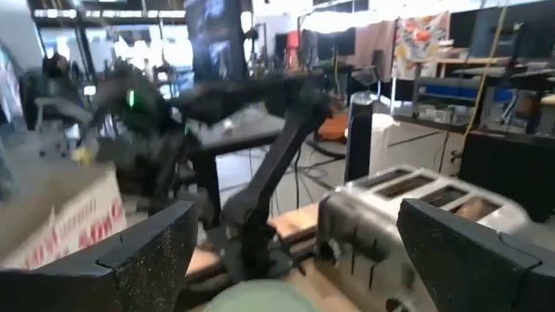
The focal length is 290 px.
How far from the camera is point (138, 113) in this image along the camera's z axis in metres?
0.355

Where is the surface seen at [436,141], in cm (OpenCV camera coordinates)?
(213.0, -19.7, 387.7)

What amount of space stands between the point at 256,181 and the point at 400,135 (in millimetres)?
4157

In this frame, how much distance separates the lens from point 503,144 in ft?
7.053

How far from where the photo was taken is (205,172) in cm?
98.4

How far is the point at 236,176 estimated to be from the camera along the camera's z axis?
3.001 metres

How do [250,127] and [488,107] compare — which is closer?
[250,127]

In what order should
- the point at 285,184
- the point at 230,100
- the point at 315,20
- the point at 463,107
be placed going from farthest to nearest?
the point at 315,20, the point at 463,107, the point at 285,184, the point at 230,100

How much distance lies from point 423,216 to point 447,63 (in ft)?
18.114

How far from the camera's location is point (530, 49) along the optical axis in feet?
7.726

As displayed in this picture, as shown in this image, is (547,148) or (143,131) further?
(547,148)

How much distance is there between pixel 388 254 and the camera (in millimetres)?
416

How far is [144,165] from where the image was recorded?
13.61 inches

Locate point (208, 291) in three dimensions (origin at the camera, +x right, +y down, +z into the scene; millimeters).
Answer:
(-126, 248, 524)

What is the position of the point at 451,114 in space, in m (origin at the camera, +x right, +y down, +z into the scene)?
(2.796, -0.668, 4.667)

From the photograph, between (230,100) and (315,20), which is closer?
(230,100)

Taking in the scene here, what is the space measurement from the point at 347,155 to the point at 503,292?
1686 millimetres

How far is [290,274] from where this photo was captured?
585mm

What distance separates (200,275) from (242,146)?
0.535 meters

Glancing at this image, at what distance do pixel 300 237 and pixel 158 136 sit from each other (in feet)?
1.381

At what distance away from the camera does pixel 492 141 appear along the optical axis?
7.202 feet

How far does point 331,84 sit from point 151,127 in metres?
4.899

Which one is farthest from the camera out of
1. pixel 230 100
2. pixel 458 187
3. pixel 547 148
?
pixel 547 148
